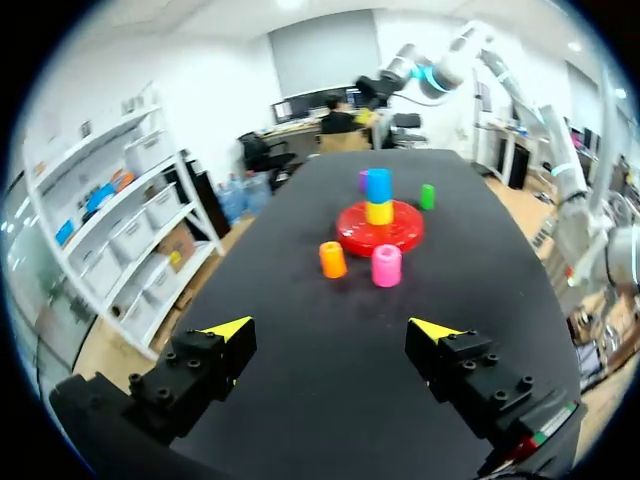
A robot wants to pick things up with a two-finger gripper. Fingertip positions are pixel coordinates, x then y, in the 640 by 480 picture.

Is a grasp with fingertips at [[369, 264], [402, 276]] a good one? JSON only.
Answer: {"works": true}

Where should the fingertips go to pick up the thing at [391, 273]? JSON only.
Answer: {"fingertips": [[366, 268], [406, 268]]}

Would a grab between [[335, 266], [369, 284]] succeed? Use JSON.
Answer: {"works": false, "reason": "finger_hits_object"}

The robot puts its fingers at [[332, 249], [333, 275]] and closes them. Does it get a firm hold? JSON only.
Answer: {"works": true}

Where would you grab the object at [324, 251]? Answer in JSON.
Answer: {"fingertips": [[318, 265], [347, 259]]}

